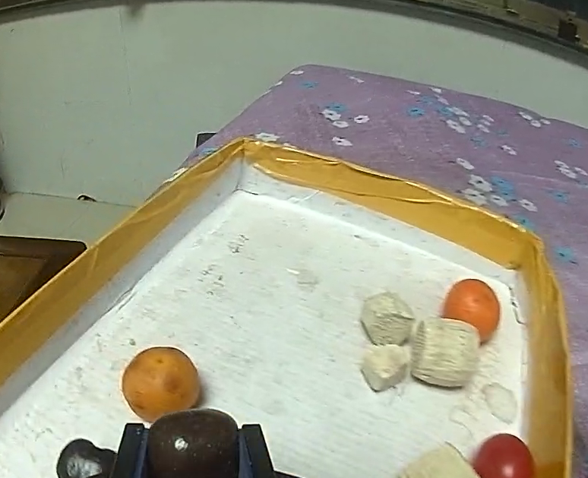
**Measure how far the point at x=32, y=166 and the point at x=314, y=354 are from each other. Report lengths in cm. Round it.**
~185cm

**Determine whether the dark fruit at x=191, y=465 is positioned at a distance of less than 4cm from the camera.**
nope

